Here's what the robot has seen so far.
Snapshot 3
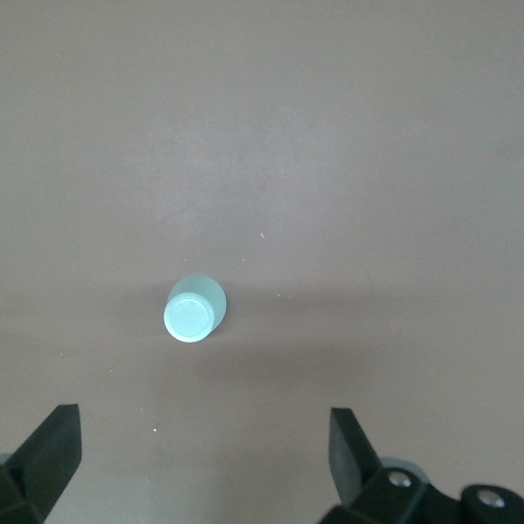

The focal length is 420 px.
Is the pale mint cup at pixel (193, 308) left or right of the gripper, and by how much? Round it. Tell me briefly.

From here, 0.03 metres left.

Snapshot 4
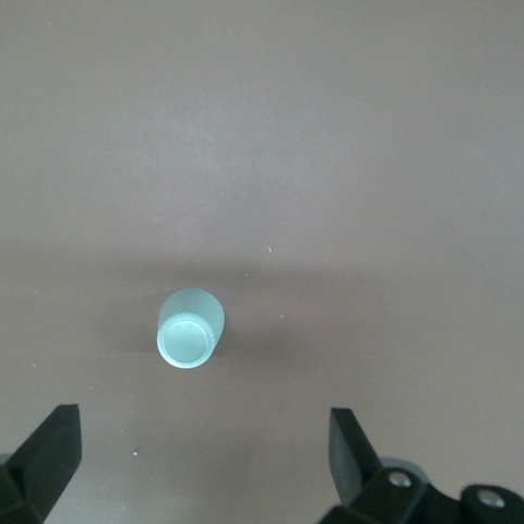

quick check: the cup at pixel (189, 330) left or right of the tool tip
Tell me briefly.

From what I can see, left.

